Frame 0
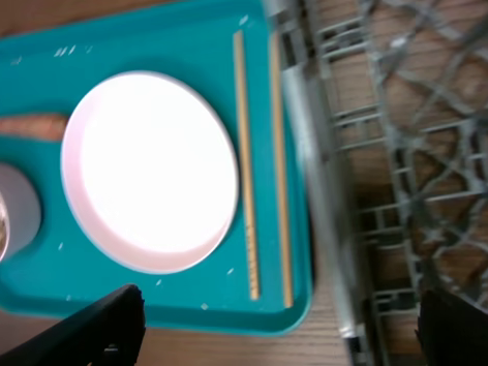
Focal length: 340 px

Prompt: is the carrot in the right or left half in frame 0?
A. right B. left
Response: B

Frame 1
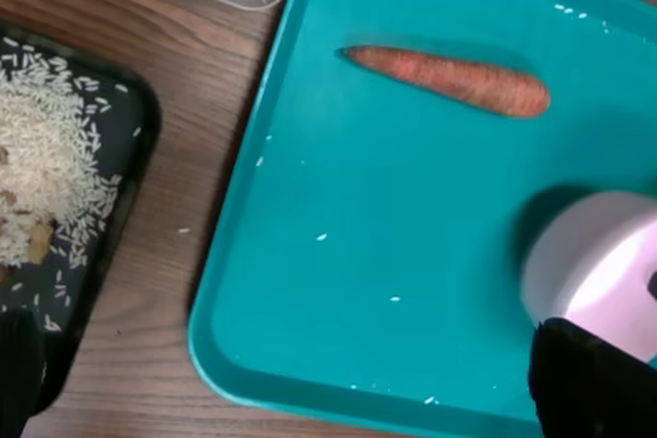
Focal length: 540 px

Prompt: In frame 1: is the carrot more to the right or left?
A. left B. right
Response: B

